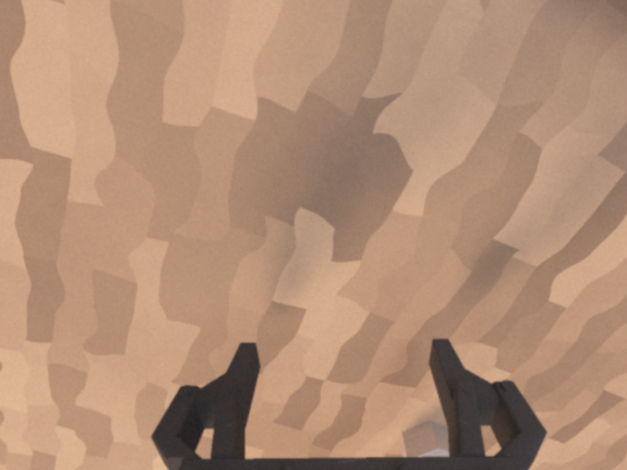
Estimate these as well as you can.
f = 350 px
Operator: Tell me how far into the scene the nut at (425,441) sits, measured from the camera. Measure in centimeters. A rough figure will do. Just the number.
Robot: 19
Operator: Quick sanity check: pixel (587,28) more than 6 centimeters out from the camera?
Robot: Yes.
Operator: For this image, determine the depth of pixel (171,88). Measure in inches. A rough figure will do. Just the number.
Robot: 5
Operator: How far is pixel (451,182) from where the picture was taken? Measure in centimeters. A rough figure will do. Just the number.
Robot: 13
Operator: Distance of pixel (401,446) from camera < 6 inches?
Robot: No.
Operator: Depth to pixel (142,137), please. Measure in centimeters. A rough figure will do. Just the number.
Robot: 13
